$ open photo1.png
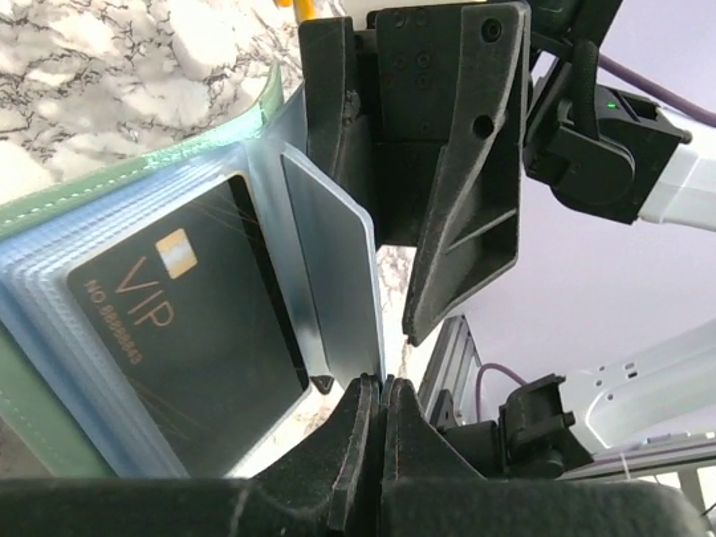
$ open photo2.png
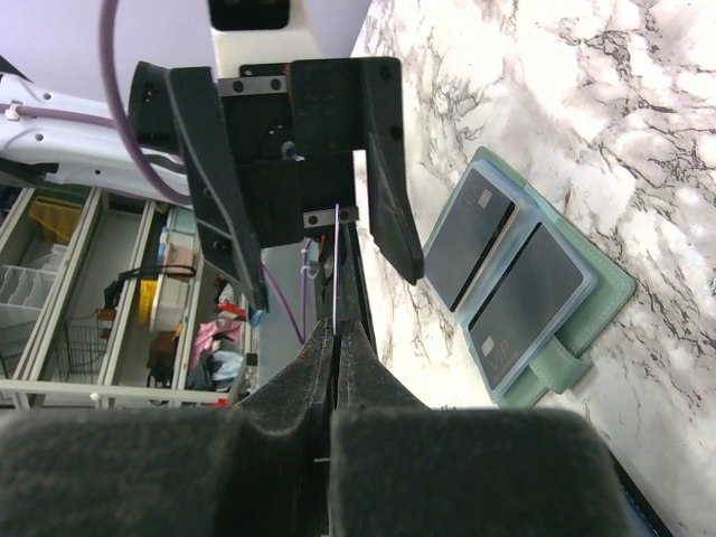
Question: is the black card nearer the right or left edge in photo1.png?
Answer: left

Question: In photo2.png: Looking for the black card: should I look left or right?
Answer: right

